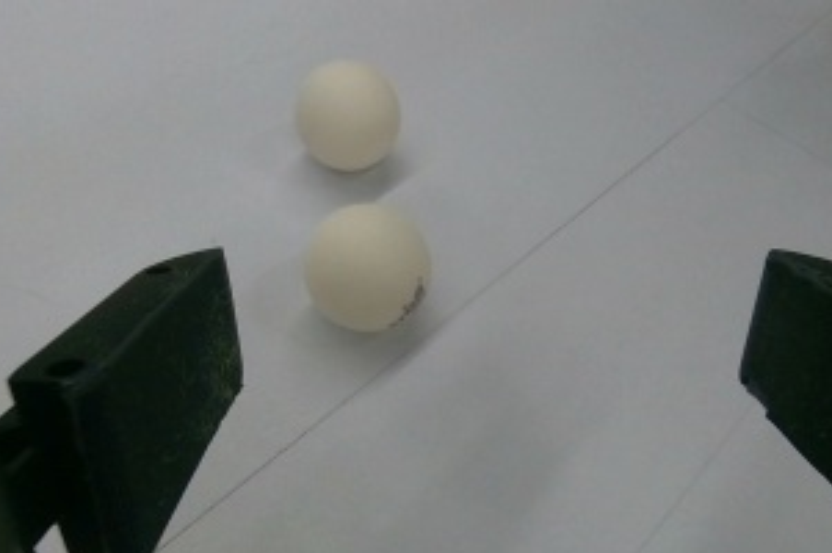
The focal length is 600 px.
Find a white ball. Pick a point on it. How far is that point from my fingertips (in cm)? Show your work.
Where the fingertips would meet: at (479, 305), depth ≈ 10.8 cm
White ball: at (369, 266), depth ≈ 17.5 cm
Ahead = object depth − fingertip depth = 17.5 − 10.8 = 6.7 cm
Right of the fingertips ≈ -2.9 cm
Down from the fingertips ≈ -1.4 cm
Straight-line distance = √(ahead² + right² + down²) = √(6.7² + (-2.9)² + (-1.4)²) = 7.4 cm
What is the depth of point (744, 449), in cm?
18.9
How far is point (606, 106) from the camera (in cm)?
27.6
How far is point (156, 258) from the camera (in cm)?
21.1
